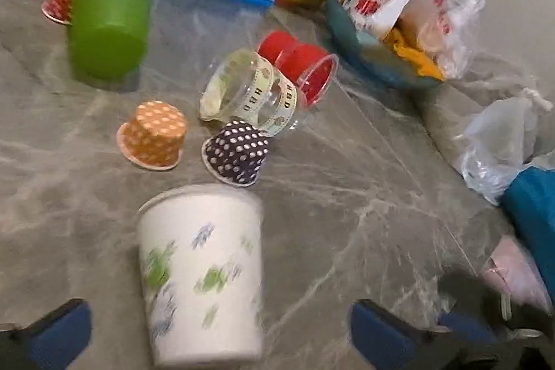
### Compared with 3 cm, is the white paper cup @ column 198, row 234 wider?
Yes.

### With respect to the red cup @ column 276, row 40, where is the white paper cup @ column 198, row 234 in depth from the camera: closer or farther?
Closer.

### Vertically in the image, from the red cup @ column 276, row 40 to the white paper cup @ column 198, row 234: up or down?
Down.

